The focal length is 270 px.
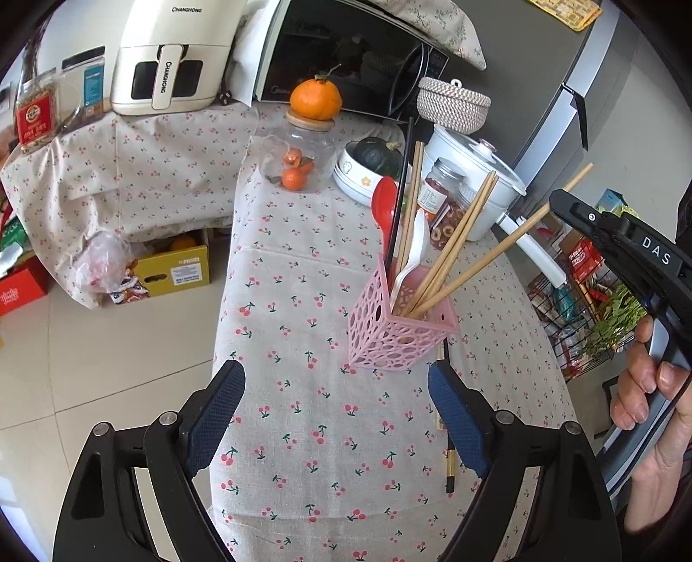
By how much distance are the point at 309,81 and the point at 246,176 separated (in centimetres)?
21.9

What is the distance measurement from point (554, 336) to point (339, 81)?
31.61 inches

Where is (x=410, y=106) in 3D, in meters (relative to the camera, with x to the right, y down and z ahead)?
(0.183, -0.472, 0.538)

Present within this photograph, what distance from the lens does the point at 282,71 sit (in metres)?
0.343

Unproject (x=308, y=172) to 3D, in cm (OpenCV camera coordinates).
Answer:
(-5.6, -22.7, 46.9)

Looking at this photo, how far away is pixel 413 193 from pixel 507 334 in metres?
0.332

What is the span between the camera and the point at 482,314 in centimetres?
40.6

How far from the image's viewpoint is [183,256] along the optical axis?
506mm

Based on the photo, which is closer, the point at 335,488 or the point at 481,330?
the point at 335,488

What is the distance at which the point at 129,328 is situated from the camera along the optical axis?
1.557ft

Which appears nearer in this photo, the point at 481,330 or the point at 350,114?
the point at 481,330

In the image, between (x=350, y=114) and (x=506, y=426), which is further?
(x=350, y=114)

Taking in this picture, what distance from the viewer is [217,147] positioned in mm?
445

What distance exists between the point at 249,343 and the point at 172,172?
0.399 metres

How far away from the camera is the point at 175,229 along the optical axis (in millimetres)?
486

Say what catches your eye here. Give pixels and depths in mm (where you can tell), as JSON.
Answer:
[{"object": "cherry-print tablecloth", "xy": [303, 432], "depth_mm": 216}, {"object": "black chopstick", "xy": [450, 471], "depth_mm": 223}, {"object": "red spoon", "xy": [385, 201], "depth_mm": 223}, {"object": "glass jar", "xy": [299, 160]}, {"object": "wire rack", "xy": [580, 311]}, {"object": "white spoon", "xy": [415, 251], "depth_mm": 218}]

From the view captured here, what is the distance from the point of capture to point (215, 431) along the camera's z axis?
0.075m

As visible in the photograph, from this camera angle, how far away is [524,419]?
293 mm
